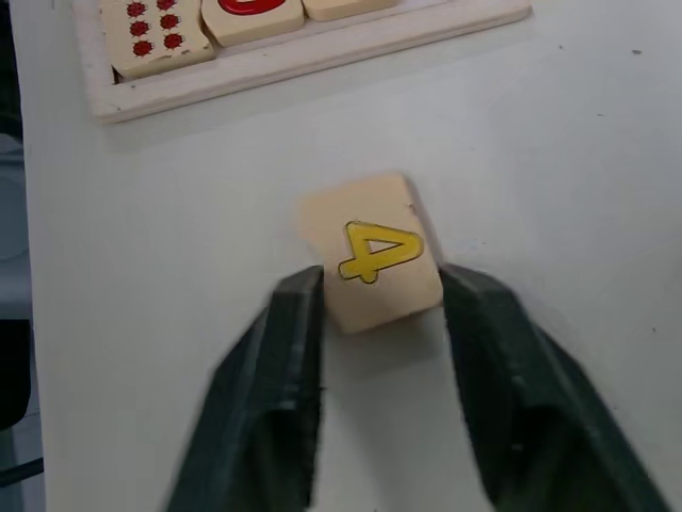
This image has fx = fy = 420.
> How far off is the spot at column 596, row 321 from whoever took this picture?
10.0 centimetres
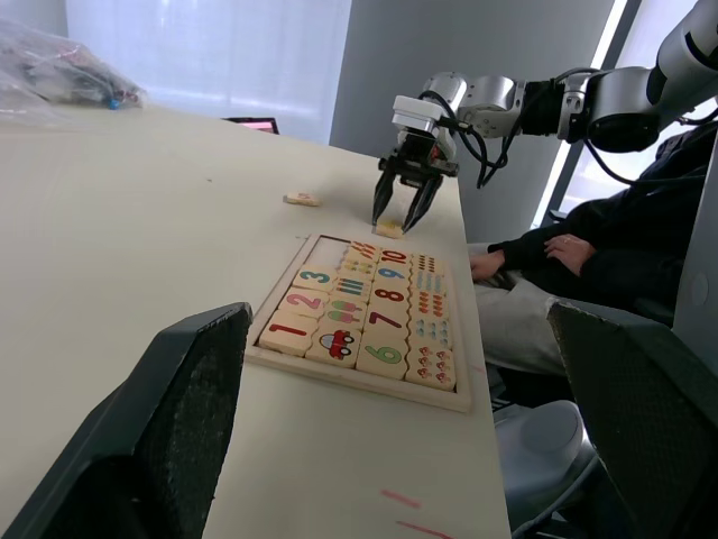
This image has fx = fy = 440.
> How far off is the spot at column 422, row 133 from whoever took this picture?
46.2 centimetres
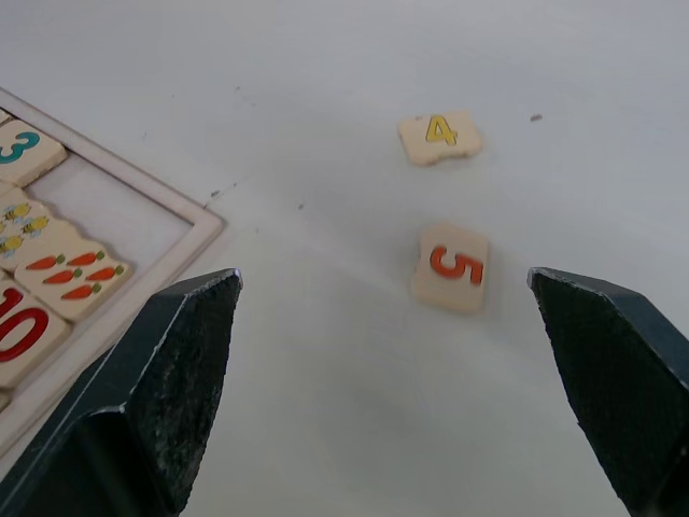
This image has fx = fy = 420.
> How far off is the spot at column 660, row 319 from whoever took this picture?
6.9 centimetres
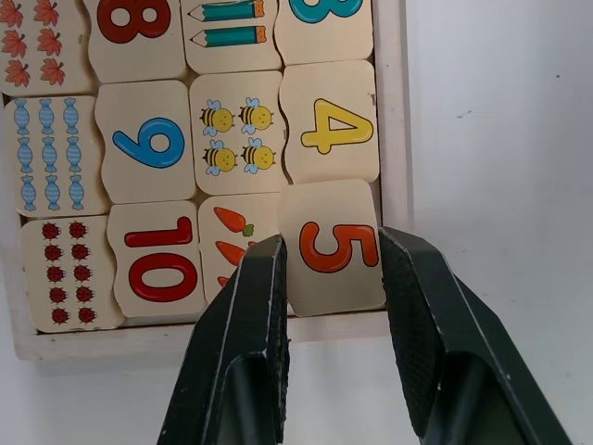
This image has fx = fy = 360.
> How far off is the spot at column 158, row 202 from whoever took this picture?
11.0 centimetres
